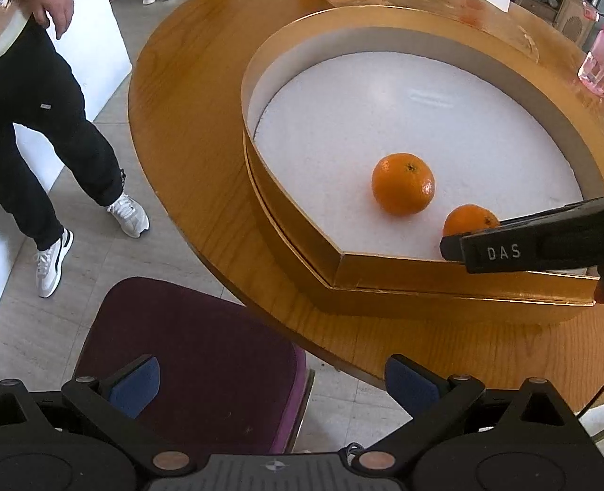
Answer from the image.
(1) dist pixel [183, 391] to pixel [130, 37], in mm? Tell me briefly.
Solution: Going straight from pixel [183, 391] to pixel [130, 37] covers 2281 millimeters.
(2) If I'm looking through this camera, how far away is pixel [219, 108], in mm? Answer in a sentence.
Solution: Relative to the camera, pixel [219, 108] sits at a depth of 338 millimeters.
(3) In terms of distance to the camera, which is greater: pixel [468, 364] or pixel [183, 391]? Answer in a sentence.
Solution: Of pixel [468, 364] and pixel [183, 391], the one farther from the camera is pixel [183, 391].
(4) i need the depth for pixel [422, 175]
Measure in mm. Tell me briefly.
Solution: The camera's distance to pixel [422, 175] comes out to 237 millimeters.
(5) Does pixel [58, 347] sit beyond the 700 millimeters mark from the camera?
Solution: Yes
(6) Is it pixel [526, 374] or pixel [130, 37] that's farther from the camera? Answer in a sentence.
Solution: Comparing pixel [526, 374] with pixel [130, 37], the object at greater depth is pixel [130, 37].
(7) What is the distance between pixel [468, 364] and pixel [422, 175], measured point to point, in mm? Answer in a sentence.
Solution: In the real scene, pixel [468, 364] and pixel [422, 175] are separated by 140 millimeters, point to point.
